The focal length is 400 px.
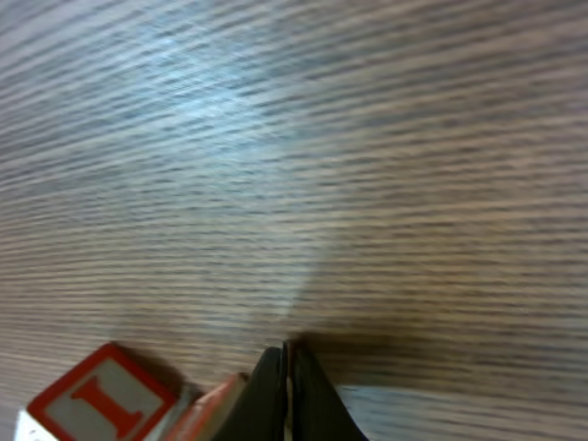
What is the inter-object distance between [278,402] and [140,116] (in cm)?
6.8

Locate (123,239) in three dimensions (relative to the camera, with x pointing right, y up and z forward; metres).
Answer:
(-0.046, -0.005, 0.107)

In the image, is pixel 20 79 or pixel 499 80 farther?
pixel 20 79

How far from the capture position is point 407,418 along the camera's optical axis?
0.092m

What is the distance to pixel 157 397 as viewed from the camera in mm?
119

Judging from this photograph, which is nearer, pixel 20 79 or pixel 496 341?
pixel 496 341

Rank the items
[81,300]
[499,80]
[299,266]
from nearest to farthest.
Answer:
1. [499,80]
2. [299,266]
3. [81,300]

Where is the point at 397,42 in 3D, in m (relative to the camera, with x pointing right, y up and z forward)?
(0.017, 0.030, 0.066)

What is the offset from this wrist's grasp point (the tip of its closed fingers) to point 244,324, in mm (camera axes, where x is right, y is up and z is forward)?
(-11, 8, 6)

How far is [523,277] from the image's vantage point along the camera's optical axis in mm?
72

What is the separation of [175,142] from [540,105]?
0.071 metres

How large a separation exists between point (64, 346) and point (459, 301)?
5.15 inches

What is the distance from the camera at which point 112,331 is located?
0.124 metres

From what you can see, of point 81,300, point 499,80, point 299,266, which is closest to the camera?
point 499,80

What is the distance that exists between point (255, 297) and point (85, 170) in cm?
5.6

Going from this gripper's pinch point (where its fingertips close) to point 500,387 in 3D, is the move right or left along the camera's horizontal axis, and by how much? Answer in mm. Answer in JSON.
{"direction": "right", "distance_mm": 43}

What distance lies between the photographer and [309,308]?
9.2 cm

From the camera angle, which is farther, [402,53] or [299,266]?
[299,266]

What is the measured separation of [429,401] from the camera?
0.289ft

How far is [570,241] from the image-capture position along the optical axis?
67mm

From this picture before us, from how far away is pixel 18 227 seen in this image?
0.405 ft

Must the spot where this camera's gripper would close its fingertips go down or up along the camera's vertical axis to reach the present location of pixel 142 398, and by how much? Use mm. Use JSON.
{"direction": "down", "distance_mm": 19}

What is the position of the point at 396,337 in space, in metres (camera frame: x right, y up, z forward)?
(0.022, -0.025, 0.086)

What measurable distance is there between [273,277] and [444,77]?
2.13 inches

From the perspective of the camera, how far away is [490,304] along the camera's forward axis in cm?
7.5

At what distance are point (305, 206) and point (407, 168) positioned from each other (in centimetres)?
2.2

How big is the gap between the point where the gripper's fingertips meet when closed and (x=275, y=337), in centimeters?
0.7
